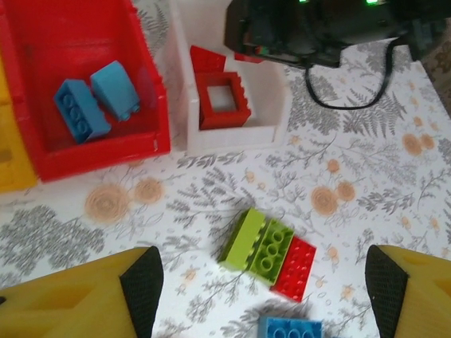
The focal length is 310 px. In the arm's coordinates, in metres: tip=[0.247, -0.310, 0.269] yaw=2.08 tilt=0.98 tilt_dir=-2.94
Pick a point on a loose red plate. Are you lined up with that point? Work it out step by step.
Loose red plate: pixel (293, 270)
Where the gripper would land if lowered straight down: (160, 289)
Offset right in the image ≈ 0.136 m
Offset up in the image ≈ 0.018 m
Image right, in the arm's axes = (cos(yaw), sin(yaw)) = (cos(2.08), sin(2.08)) = (-0.487, 0.873)
Image up, in the arm's axes = (-sin(yaw), cos(yaw)) = (-0.873, -0.487)
Move = offset right × image right + offset up × image up = 0.136 × (-0.487, 0.873) + 0.018 × (-0.873, -0.487) = (-0.082, 0.110) m
Target = tip + move = (0.247, -0.310) + (-0.082, 0.110) = (0.165, -0.200) m
Length of the move = √((-0.082)² + 0.110²) = 0.137 m
Lined up (within 0.02 m)? 0.137 ≥ 0.02, so no
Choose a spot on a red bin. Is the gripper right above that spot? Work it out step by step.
Red bin: pixel (96, 151)
Where the gripper would land if lowered straight down: (160, 289)
Offset right in the image ≈ -0.078 m
Offset up in the image ≈ 0.115 m
Image right, in the arm's axes = (cos(yaw), sin(yaw)) = (cos(2.08), sin(2.08)) = (-0.487, 0.873)
Image up, in the arm's axes = (-sin(yaw), cos(yaw)) = (-0.873, -0.487)
Move = offset right × image right + offset up × image up = -0.078 × (-0.487, 0.873) + 0.115 × (-0.873, -0.487) = (-0.062, -0.124) m
Target = tip + move = (0.247, -0.310) + (-0.062, -0.124) = (0.185, -0.434) m
Length of the move = √((-0.062)² + (-0.124)²) = 0.139 m
Lined up (within 0.02 m)? 0.139 ≥ 0.02, so no
